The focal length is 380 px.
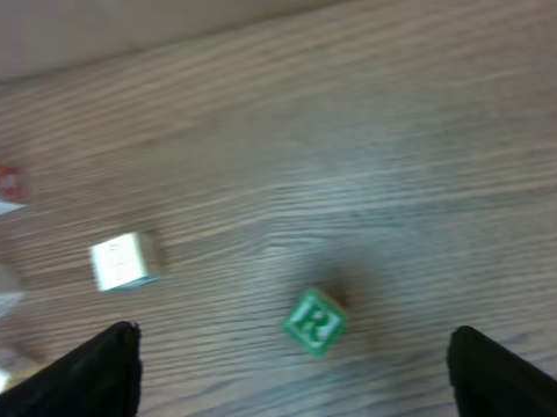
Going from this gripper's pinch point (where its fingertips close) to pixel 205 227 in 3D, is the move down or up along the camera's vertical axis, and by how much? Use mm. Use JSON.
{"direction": "up", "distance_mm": 21}

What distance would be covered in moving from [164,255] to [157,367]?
0.251 feet

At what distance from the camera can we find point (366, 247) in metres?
0.248

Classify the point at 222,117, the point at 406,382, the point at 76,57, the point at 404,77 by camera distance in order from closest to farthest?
the point at 406,382 → the point at 404,77 → the point at 222,117 → the point at 76,57

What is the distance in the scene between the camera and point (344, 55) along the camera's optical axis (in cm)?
27.2

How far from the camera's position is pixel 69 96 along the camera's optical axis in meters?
0.312

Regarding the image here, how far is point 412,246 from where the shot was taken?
24.2 centimetres

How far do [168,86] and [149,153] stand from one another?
0.180 feet

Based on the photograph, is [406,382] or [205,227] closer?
[406,382]

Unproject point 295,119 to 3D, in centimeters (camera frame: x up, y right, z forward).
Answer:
(6.4, 1.3, 27.2)

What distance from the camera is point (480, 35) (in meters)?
0.255

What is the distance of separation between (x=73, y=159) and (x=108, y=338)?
0.257 m

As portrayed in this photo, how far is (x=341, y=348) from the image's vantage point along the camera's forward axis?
241 mm

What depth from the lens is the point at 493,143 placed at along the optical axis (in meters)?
0.242

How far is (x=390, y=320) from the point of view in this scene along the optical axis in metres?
0.238

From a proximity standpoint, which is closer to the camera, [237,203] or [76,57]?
[237,203]

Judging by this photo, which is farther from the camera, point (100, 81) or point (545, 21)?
point (100, 81)

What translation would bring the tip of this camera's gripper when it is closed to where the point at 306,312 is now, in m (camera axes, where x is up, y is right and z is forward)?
(-0.026, 0.010, 0.124)

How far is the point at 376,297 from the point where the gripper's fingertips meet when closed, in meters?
0.160

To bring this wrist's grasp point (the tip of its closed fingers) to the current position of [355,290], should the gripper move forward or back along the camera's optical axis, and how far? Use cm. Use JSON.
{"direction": "forward", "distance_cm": 15.0}

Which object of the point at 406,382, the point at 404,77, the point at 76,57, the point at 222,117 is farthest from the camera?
the point at 76,57

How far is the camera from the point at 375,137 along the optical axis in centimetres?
25.8

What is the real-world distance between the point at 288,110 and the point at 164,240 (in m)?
0.130

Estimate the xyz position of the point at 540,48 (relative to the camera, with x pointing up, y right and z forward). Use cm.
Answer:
(11.1, 18.1, 24.5)

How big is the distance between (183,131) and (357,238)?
15.1 cm

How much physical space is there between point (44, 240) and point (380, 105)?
268 mm

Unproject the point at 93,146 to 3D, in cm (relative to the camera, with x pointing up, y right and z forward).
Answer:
(4.8, -14.2, 30.0)
